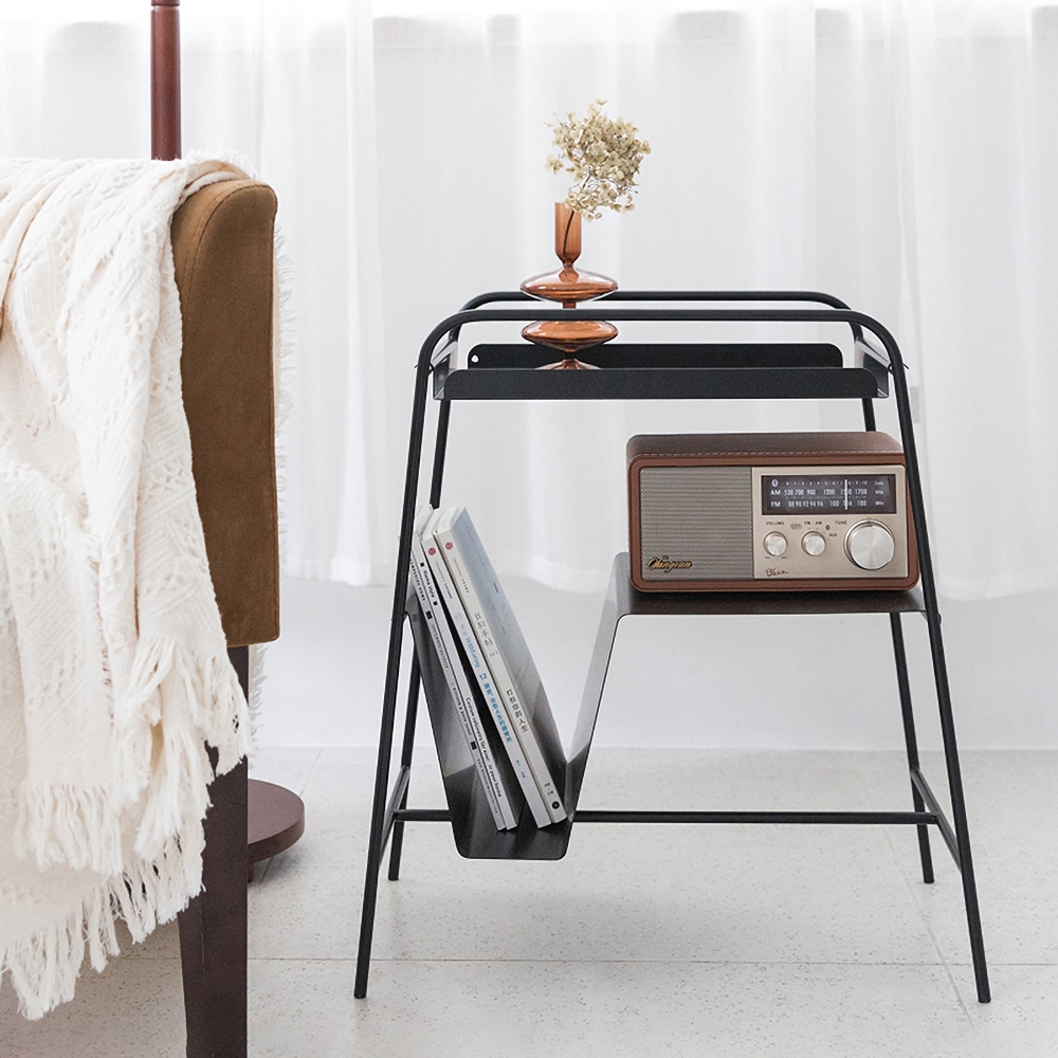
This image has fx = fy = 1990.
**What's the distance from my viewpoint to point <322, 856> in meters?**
Approximately 1.94m.

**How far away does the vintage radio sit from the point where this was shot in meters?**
Approximately 1.68m.

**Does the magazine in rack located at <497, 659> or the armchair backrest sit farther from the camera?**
The magazine in rack.

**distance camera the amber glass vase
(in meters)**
Approximately 1.67m.

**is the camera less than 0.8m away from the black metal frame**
No.

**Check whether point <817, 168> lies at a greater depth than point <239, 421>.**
Yes.

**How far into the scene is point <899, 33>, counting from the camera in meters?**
Approximately 2.07m.

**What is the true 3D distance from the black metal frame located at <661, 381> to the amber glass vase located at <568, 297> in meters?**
Approximately 0.13m.

